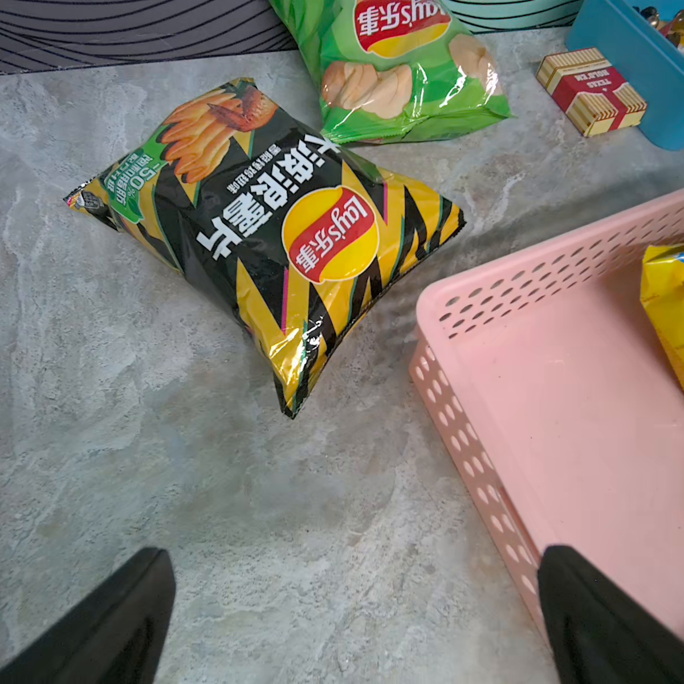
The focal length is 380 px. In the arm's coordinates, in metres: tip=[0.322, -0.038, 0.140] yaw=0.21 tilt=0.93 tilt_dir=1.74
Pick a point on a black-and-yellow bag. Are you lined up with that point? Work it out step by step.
Black-and-yellow bag: at (291, 229)
Spot straight below the gripper: (341, 557)
Error right in the image ≈ -0.033 m
Error up in the image ≈ 0.158 m
Image right, in the arm's axes = (cos(yaw), sin(yaw)) = (cos(0.21), sin(0.21)) = (0.978, 0.208)
Image up, in the arm's axes = (-sin(yaw), cos(yaw)) = (-0.208, 0.978)
Move = error right · image right + error up · image up = -0.033 · (0.978, 0.208) + 0.158 · (-0.208, 0.978) = (-0.065, 0.148) m
Goal = tip + move = (0.322, -0.038) + (-0.065, 0.148) = (0.257, 0.110) m
Length of the move = √((-0.065)² + 0.148²) = 0.162 m
Lined up (within 0.02 m)? 0.162 ≥ 0.02, so no
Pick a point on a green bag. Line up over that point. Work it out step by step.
Green bag: at (405, 74)
Spot straight below the gripper: (341, 557)
Error right in the image ≈ 0.042 m
Error up in the image ≈ 0.305 m
Image right, in the arm's axes = (cos(yaw), sin(yaw)) = (cos(0.21), sin(0.21)) = (0.978, 0.208)
Image up, in the arm's axes = (-sin(yaw), cos(yaw)) = (-0.208, 0.978)
Move = error right · image right + error up · image up = 0.042 · (0.978, 0.208) + 0.305 · (-0.208, 0.978) = (-0.022, 0.307) m
Goal = tip + move = (0.322, -0.038) + (-0.022, 0.307) = (0.300, 0.269) m
Length of the move = √((-0.022)² + 0.307²) = 0.308 m
Lined up to begin with (within 0.02 m)? 0.308 ≥ 0.02, so no
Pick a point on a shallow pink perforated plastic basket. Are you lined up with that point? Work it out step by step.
Shallow pink perforated plastic basket: at (591, 464)
Spot straight below the gripper: (341, 557)
Error right in the image ≈ 0.161 m
Error up in the image ≈ 0.051 m
Image right, in the arm's axes = (cos(yaw), sin(yaw)) = (cos(0.21), sin(0.21)) = (0.978, 0.208)
Image up, in the arm's axes = (-sin(yaw), cos(yaw)) = (-0.208, 0.978)
Move = error right · image right + error up · image up = 0.161 · (0.978, 0.208) + 0.051 · (-0.208, 0.978) = (0.147, 0.083) m
Goal = tip + move = (0.322, -0.038) + (0.147, 0.083) = (0.469, 0.045) m
Length of the move = √(0.147² + 0.083²) = 0.169 m
Lined up (within 0.02 m)? 0.169 ≥ 0.02, so no
